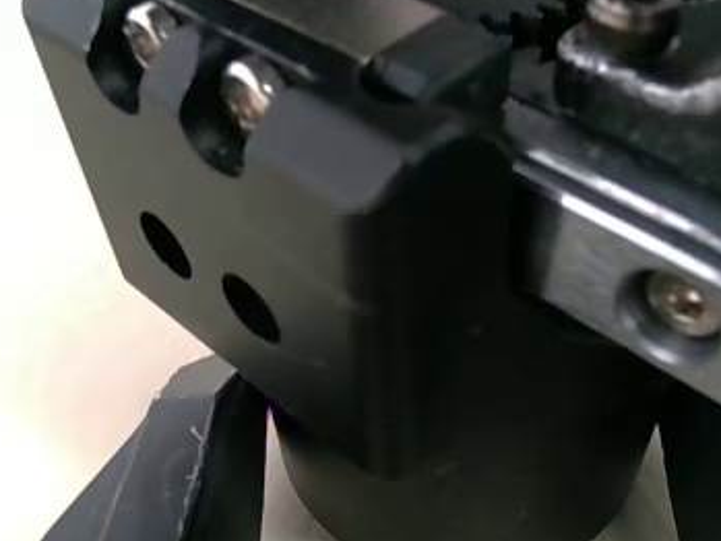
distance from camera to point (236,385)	7 cm
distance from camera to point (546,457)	7 cm
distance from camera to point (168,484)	6 cm
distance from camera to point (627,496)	9 cm
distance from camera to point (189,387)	7 cm
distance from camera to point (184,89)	5 cm
